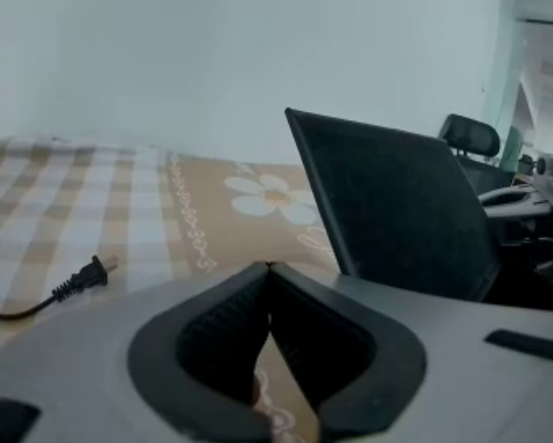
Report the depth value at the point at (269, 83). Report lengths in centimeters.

The point at (269, 83) sits about 47.8 cm away.

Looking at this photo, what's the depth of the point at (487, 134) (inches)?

39.2 in from the camera.

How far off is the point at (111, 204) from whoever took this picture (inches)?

11.3 in, roughly.

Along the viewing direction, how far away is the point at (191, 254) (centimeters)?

I'd say 25.9 cm.

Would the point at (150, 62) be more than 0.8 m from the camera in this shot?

no

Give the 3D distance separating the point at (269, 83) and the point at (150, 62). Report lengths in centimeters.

My estimate is 25.7 cm.

